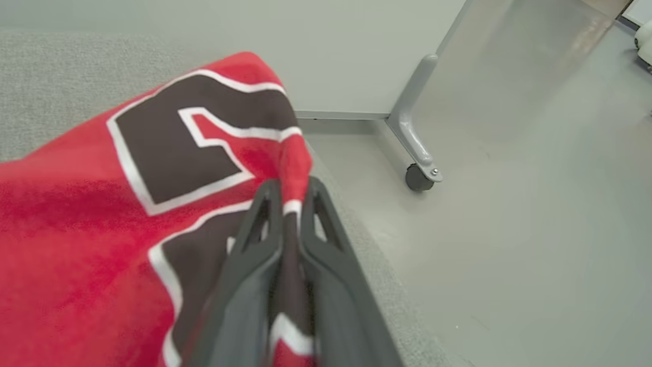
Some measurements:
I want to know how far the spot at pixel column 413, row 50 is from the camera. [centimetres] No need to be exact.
84
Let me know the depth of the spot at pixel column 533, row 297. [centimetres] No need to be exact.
84
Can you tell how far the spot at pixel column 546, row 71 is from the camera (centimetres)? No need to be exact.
178
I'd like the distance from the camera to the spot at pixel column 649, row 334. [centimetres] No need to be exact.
88
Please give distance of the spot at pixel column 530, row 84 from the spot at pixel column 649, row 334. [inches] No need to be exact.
39
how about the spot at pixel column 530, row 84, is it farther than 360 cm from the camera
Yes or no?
no
